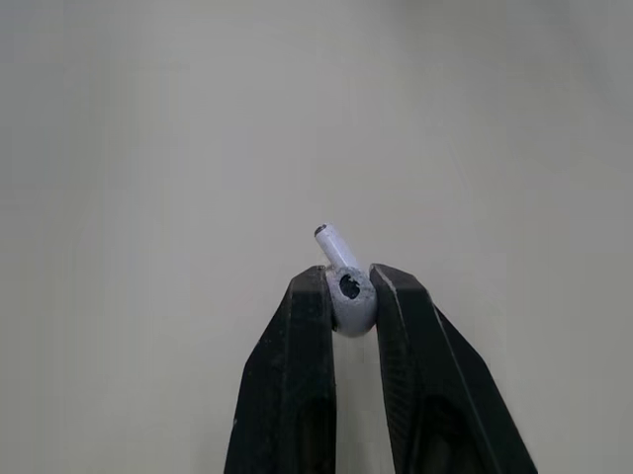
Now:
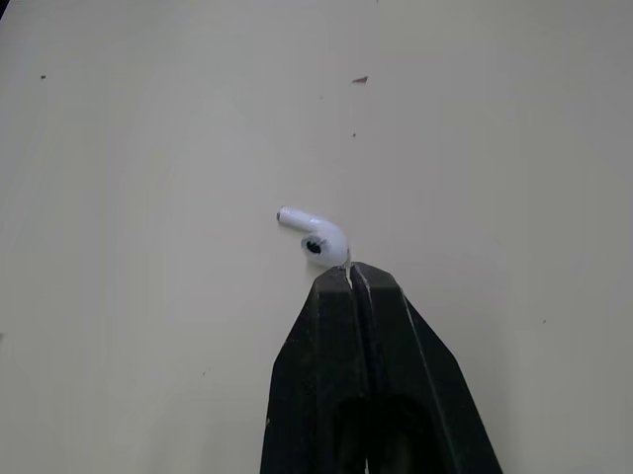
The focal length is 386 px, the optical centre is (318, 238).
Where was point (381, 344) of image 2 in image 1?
on the gripper
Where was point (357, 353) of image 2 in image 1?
on the gripper
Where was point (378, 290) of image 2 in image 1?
on the gripper
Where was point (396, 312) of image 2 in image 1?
on the gripper
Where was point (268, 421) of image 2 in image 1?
on the gripper
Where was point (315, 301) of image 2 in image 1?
on the gripper
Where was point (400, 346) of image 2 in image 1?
on the gripper
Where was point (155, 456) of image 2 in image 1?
out of view
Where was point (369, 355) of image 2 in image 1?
on the gripper
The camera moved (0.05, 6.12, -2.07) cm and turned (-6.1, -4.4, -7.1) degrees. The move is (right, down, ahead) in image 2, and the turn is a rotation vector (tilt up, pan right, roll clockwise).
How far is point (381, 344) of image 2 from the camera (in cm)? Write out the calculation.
Match in image 1: it moves with the camera, so can't triangulate
Depth by eye ≈ 6.3 cm
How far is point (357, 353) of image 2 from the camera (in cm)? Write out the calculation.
Match in image 1: it moves with the camera, so can't triangulate
Depth by eye ≈ 6.3 cm
